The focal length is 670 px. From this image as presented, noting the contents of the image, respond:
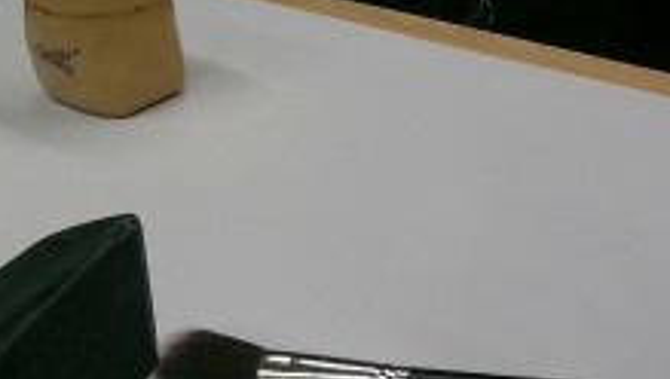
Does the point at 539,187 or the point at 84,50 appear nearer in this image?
the point at 539,187

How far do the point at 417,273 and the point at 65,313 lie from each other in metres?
0.197

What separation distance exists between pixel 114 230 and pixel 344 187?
233mm

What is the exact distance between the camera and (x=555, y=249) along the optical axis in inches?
10.50

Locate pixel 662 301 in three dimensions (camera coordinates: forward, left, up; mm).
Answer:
(235, -123, -42)

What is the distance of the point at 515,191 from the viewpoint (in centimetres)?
30.6

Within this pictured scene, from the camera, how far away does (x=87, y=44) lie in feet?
1.179

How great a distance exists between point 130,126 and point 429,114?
16.3cm

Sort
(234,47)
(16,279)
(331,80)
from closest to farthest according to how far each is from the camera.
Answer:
(16,279)
(331,80)
(234,47)

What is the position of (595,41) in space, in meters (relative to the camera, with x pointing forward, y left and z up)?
(1.652, -0.668, 0.382)

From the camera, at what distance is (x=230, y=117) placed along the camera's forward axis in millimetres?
378

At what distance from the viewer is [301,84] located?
1.369 ft

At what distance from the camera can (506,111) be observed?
379 millimetres

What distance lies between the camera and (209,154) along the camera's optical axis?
345 millimetres

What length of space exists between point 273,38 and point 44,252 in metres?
0.424

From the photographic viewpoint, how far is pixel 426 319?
0.235 meters

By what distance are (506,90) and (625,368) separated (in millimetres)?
229

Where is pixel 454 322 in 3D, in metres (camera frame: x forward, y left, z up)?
(0.232, -0.043, -0.047)

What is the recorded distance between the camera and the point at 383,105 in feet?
1.280

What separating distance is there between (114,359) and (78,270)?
13 millimetres

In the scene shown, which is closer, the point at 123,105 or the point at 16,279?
the point at 16,279

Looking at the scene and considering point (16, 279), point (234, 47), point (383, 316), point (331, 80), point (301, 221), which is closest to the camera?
point (16, 279)

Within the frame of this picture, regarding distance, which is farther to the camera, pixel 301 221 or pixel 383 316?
pixel 301 221
